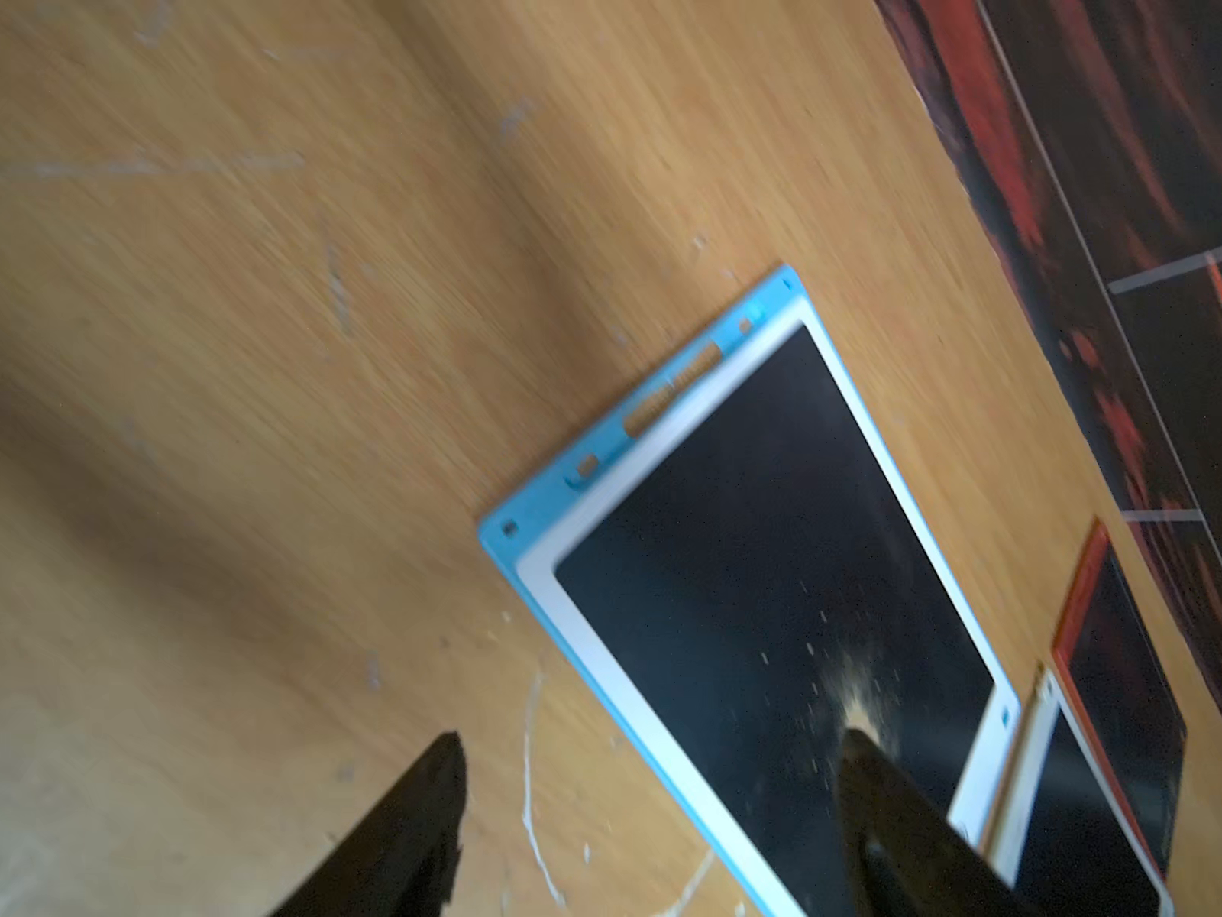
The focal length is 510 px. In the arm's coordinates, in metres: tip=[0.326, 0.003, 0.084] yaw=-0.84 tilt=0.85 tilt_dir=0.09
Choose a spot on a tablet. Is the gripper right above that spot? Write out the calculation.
Tablet: at (716, 549)
Going straight down, the gripper lands at: (498, 679)
Offset right in the image ≈ 0.086 m
Offset up in the image ≈ 0.038 m
Image right, in the arm's axes = (cos(yaw), sin(yaw)) = (cos(-0.84), sin(-0.84)) = (0.667, -0.745)
Image up, in the arm's axes = (-sin(yaw), cos(yaw)) = (0.745, 0.667)
Move = offset right × image right + offset up × image up = 0.086 × (0.667, -0.745) + 0.038 × (0.745, 0.667) = (0.086, -0.039) m
Target = tip + move = (0.326, 0.003) + (0.086, -0.039) = (0.412, -0.036) m
Length of the move = √(0.086² + (-0.039)²) = 0.094 m
Lined up (within 0.02 m)? 0.094 ≥ 0.02, so no
